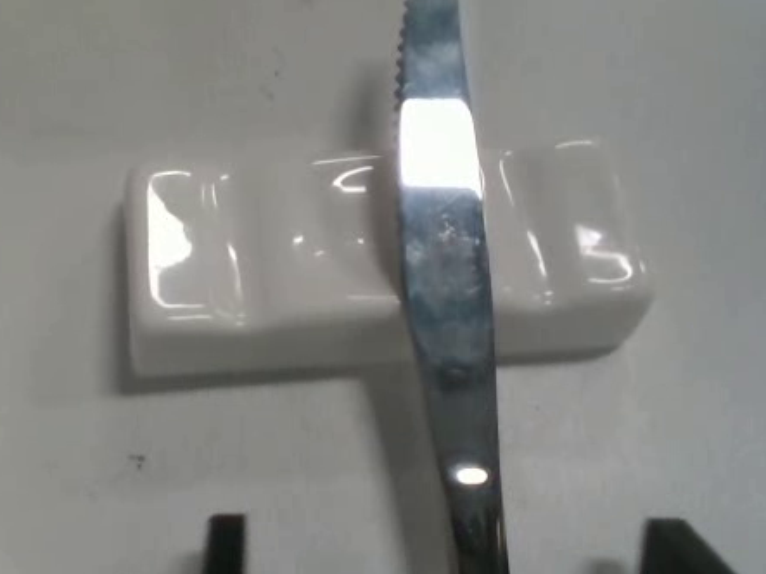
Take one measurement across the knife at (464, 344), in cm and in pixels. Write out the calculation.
Physical span ≈ 1.5 cm
Opposite edges: (416, 349), (493, 342)
Span in pixels = √((493 − 416)² + (349 − 342)²) = 77 px
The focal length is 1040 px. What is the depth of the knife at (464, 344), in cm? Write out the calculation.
Depth = focal length × physical span / span in pixels = 1040 × 1.5 / 77 = 20.3 cm
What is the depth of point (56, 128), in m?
0.240
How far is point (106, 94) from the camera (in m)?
0.243
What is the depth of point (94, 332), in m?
0.224
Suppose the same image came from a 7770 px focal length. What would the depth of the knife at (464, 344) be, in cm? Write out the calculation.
Depth = focal length × physical span / span in pixels = 7770 × 1.5 / 77 = 151.4 cm
